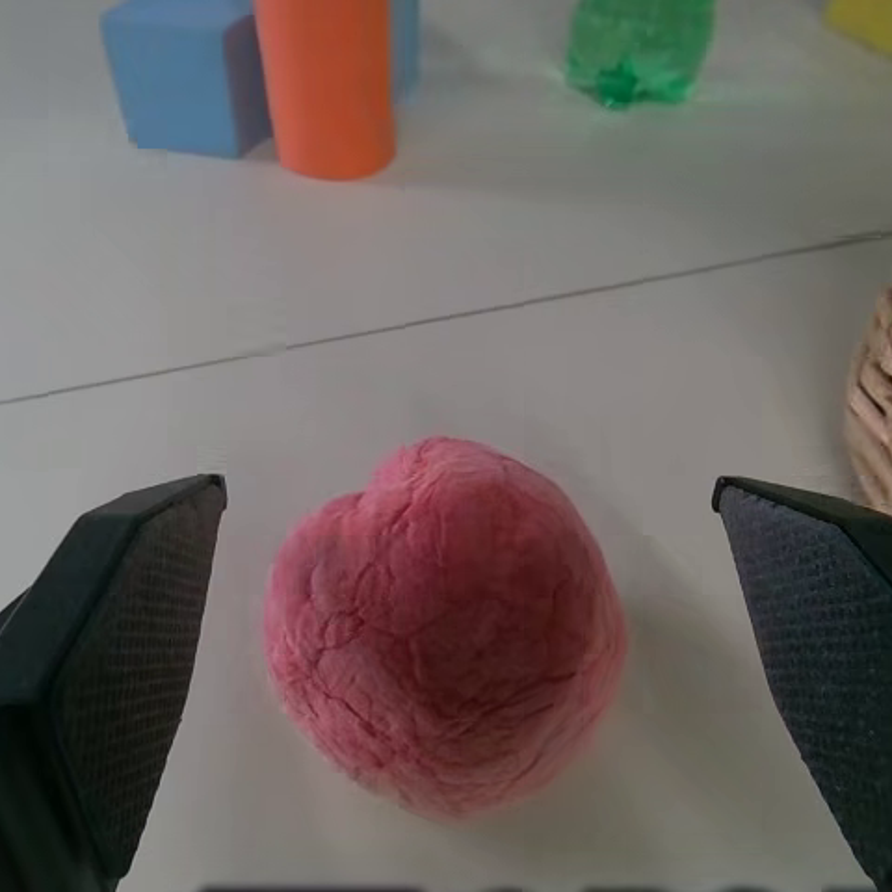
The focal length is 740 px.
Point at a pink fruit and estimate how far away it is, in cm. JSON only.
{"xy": [448, 623], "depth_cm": 10.9}
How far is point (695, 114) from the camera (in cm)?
33.0
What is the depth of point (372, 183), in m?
0.292
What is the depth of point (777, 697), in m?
0.089
